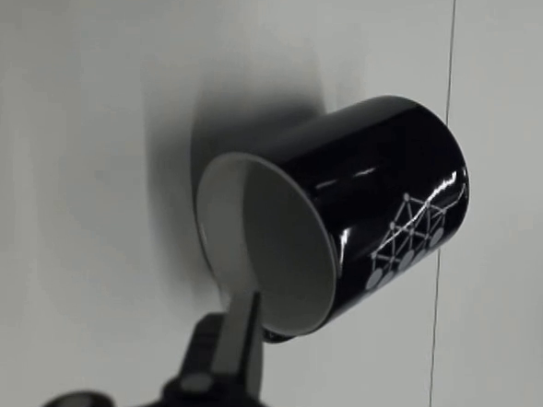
> Which is at a greater distance from the camera, the surface at (x=86, y=83) or the surface at (x=241, y=31)?
1: the surface at (x=86, y=83)
2: the surface at (x=241, y=31)
2
> I'm wondering how far the surface at (x=469, y=301) is from the surface at (x=241, y=31).
1: 426 millimeters
2: 284 millimeters
2
> Can you tell how far the surface at (x=279, y=81) is from the camera?
1: 325 millimeters
2: 209 millimeters
3: 87 millimeters
4: 134 millimeters
1
> I'd like to know which is nearer the camera: the surface at (x=420, y=25) or the surface at (x=469, y=301).
1: the surface at (x=469, y=301)
2: the surface at (x=420, y=25)
2
